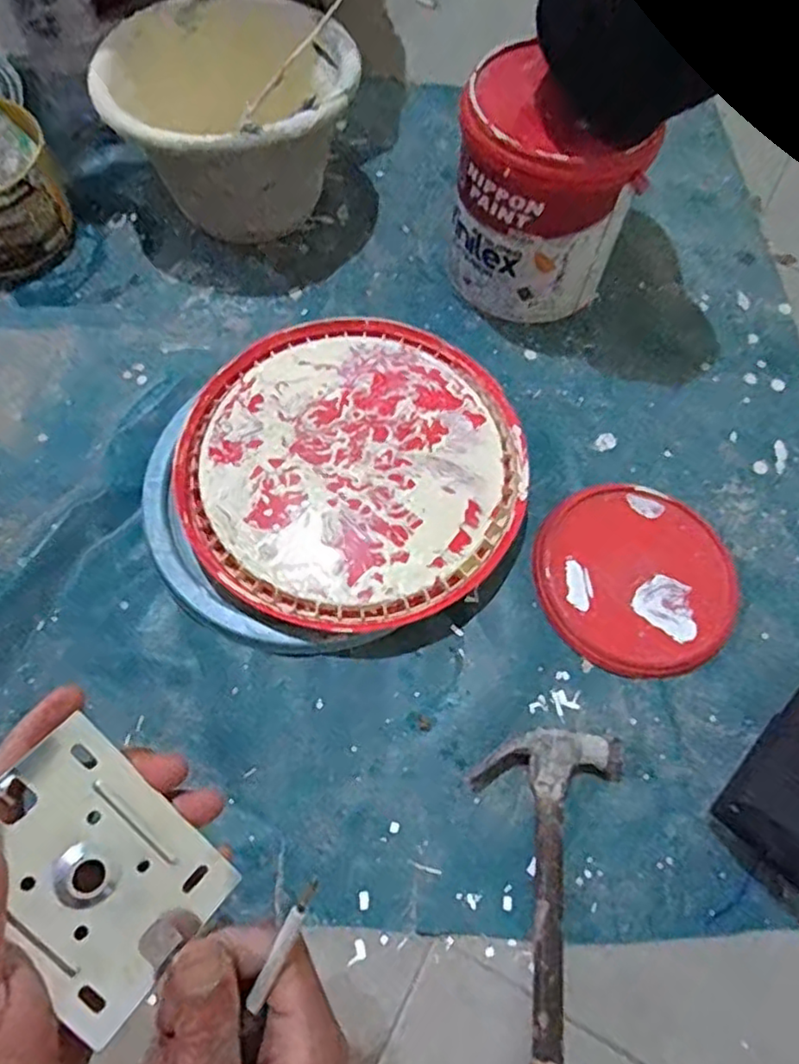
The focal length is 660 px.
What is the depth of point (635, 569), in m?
0.593
